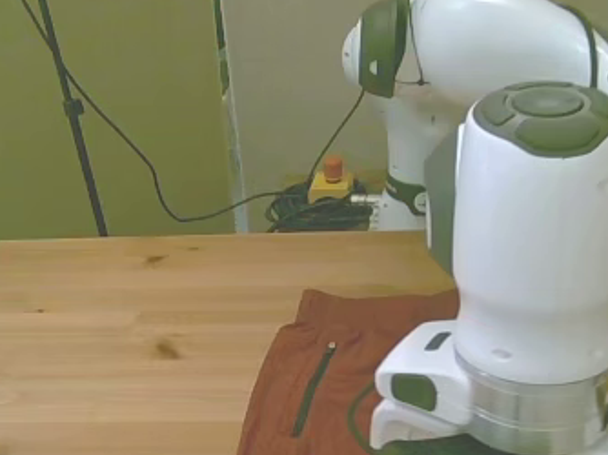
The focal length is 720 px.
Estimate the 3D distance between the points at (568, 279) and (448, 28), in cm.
31.5
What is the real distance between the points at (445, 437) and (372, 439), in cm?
5.1
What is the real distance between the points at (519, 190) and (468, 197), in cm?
3.0
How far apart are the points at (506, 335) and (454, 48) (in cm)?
30.5
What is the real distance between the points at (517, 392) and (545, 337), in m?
0.033
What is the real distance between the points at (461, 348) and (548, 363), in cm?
4.8
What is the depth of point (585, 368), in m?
0.356
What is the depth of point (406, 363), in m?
0.420
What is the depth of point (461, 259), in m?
0.364
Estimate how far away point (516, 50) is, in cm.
55.4
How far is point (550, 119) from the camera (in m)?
0.322
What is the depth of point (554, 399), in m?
0.360
